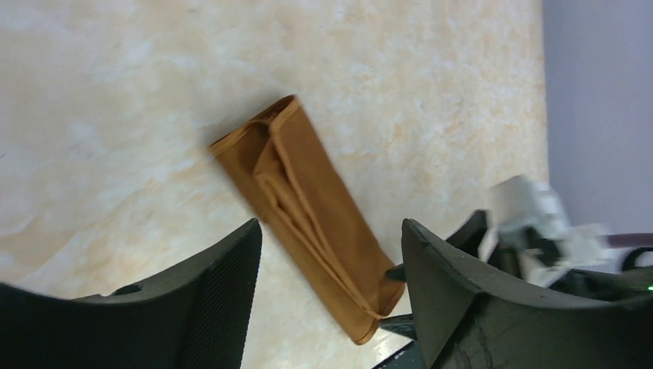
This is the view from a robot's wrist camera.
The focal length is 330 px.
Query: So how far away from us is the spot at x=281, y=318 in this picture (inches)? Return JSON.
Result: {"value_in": 12.8}
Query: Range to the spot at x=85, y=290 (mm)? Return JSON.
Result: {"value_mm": 231}
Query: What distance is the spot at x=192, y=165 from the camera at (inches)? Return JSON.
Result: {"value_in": 10.6}
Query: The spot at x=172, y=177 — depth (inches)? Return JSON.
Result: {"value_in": 10.3}
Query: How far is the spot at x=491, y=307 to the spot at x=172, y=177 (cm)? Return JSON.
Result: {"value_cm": 25.2}
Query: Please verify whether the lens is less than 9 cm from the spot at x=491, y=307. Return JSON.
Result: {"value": true}
